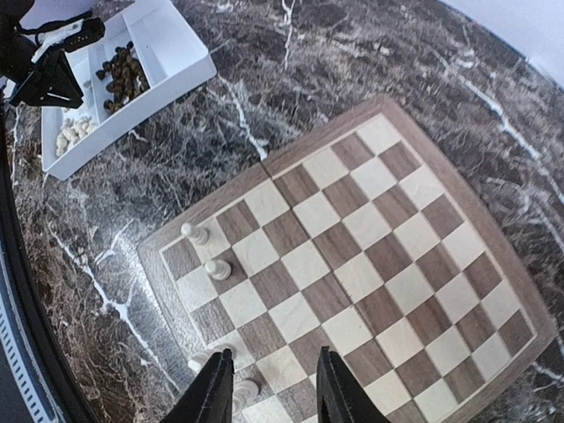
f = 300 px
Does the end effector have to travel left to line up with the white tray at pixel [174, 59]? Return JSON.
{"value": true}

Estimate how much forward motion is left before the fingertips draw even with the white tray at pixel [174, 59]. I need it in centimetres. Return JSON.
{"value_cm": 36.6}

